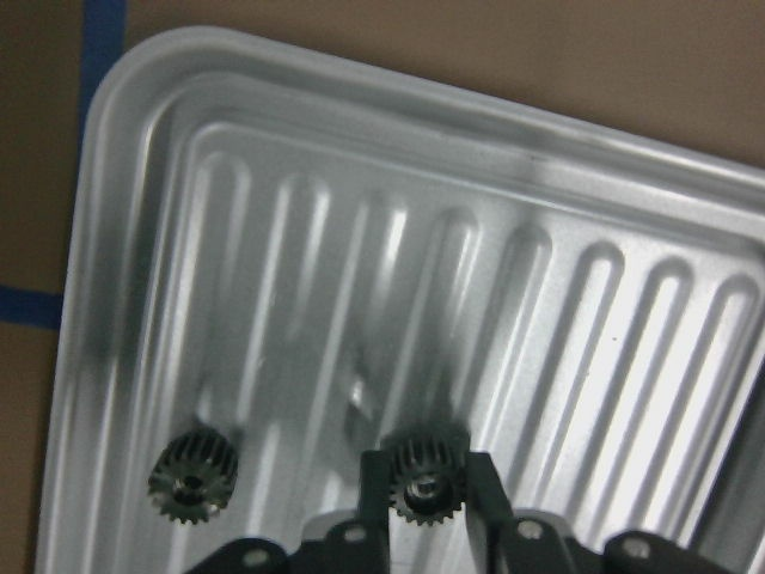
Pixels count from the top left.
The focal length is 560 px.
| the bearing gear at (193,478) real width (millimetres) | 21 |
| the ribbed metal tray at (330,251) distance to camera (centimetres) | 14.7 |
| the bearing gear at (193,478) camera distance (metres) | 0.148 |
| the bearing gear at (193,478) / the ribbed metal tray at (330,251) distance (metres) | 0.071 |
